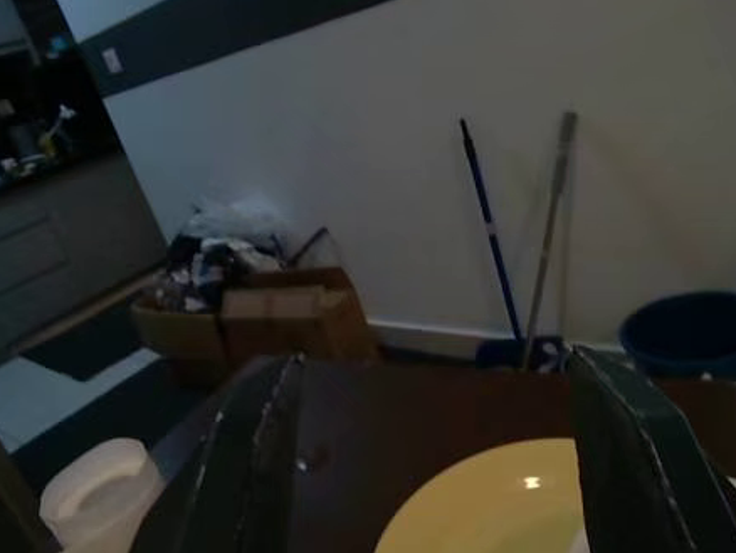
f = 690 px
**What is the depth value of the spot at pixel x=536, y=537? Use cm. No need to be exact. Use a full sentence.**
The estimated depth of the spot at pixel x=536, y=537 from the camera is 43 cm.

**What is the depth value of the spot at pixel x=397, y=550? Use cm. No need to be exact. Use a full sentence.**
The estimated depth of the spot at pixel x=397, y=550 from the camera is 44 cm.

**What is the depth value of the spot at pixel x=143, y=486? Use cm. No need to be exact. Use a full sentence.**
The estimated depth of the spot at pixel x=143, y=486 from the camera is 46 cm.

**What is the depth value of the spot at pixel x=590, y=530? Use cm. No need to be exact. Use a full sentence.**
The estimated depth of the spot at pixel x=590, y=530 from the camera is 9 cm.

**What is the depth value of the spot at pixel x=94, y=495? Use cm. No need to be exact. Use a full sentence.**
The estimated depth of the spot at pixel x=94, y=495 from the camera is 46 cm.

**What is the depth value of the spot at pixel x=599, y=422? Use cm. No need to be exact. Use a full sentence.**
The estimated depth of the spot at pixel x=599, y=422 from the camera is 9 cm.

